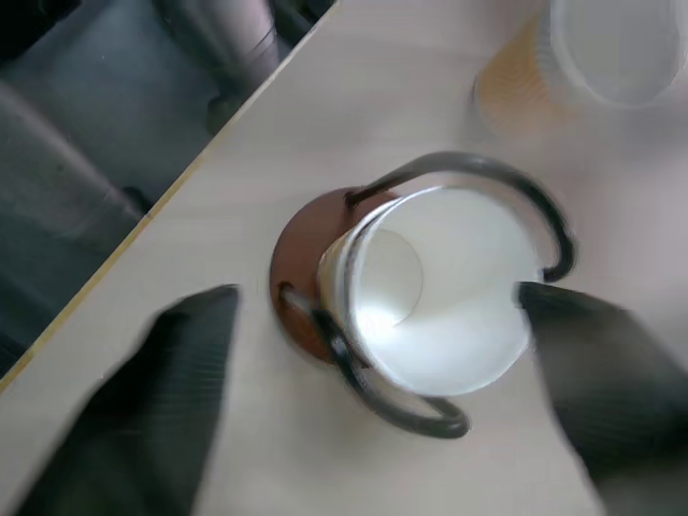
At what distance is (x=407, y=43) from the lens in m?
0.268

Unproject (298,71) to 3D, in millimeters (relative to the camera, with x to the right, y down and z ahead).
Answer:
(-24, -111, 251)

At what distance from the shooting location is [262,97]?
0.246 m

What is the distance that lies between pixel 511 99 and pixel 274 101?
13.7cm

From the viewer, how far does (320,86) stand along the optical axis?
0.254m

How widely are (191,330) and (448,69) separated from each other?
261 mm

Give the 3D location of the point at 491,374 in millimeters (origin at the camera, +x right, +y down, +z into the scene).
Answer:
(54, 41, 149)

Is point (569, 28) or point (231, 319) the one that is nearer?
point (231, 319)

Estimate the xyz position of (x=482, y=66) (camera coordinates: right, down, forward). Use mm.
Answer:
(96, -128, 281)

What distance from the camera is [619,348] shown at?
0.227 ft

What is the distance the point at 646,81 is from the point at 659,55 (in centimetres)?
1.5

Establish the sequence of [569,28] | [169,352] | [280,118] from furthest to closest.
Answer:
[280,118] → [569,28] → [169,352]

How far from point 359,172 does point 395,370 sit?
0.452 ft

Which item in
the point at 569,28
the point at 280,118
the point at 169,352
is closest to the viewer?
the point at 169,352

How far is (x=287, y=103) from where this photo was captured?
24.8 cm

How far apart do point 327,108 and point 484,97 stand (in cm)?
10.0

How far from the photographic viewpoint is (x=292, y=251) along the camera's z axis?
0.241 meters

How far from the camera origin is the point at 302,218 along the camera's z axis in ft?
0.798

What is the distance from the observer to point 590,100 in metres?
0.201

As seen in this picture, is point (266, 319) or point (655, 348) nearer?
point (655, 348)

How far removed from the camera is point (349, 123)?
10.11 inches

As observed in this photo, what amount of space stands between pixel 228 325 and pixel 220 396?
0.016 meters

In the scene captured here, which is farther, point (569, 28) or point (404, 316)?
point (404, 316)
